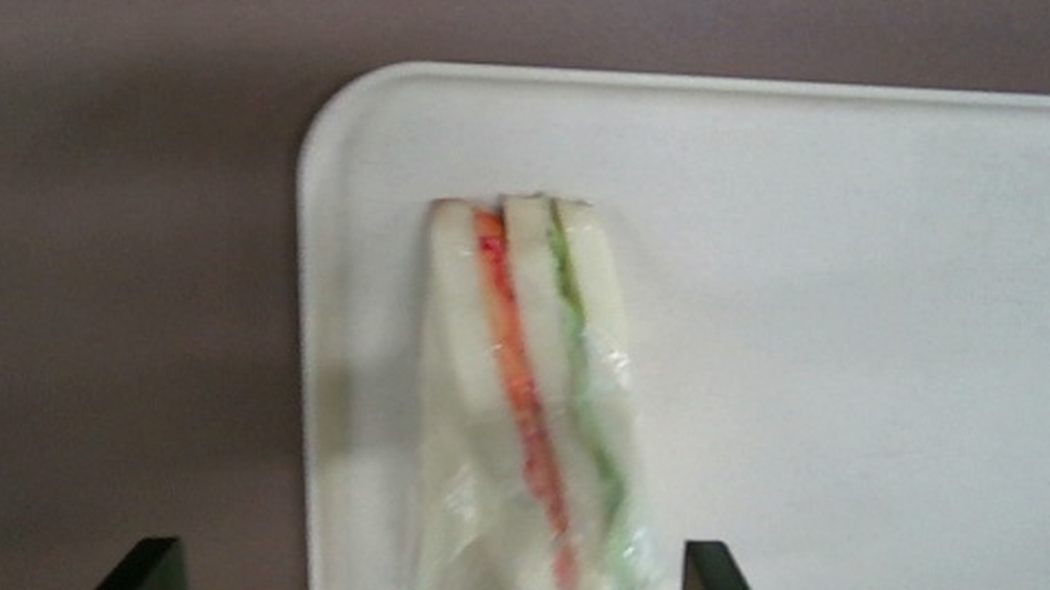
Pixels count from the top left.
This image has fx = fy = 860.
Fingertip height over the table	11 centimetres
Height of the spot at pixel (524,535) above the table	5 centimetres
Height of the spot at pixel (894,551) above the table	0 centimetres
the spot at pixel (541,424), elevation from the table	3 centimetres
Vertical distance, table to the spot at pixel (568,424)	3 centimetres
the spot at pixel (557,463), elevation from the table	4 centimetres
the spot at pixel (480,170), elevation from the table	0 centimetres
